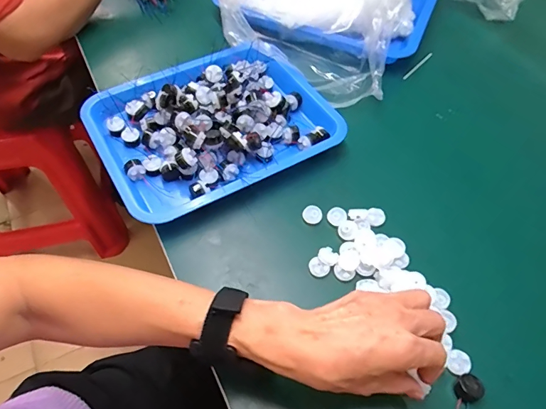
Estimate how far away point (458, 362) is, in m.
0.36
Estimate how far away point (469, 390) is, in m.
0.34
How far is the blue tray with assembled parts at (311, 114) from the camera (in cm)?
49.6
